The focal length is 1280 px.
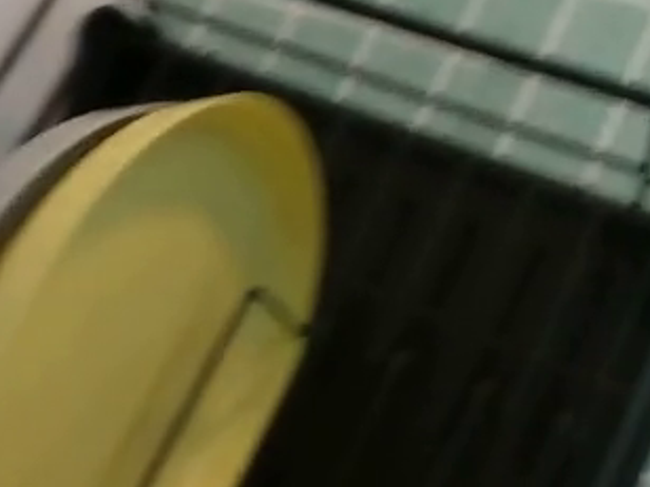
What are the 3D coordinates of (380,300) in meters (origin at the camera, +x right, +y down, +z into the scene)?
(0.023, 0.024, 0.529)

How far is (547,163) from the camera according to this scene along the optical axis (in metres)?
0.551

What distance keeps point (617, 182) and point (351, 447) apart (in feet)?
0.527

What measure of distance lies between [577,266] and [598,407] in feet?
0.203

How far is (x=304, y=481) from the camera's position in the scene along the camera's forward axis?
501 millimetres

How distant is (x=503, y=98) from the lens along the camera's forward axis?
1.868 feet

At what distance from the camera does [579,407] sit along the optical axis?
1.612 feet

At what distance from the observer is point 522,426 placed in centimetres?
49.3

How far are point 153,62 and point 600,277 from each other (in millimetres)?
221

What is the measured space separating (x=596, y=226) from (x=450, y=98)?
3.76 inches

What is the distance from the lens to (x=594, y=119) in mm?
556

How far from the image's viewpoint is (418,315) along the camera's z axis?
52.3cm

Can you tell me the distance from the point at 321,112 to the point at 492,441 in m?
0.169

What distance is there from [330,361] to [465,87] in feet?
0.472

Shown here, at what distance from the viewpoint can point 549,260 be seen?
20.57 inches

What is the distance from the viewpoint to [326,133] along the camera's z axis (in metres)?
0.565

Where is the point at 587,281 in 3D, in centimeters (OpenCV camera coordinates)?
(10.7, 1.5, 51.4)

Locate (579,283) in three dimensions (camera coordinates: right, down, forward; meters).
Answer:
(0.103, 0.016, 0.515)
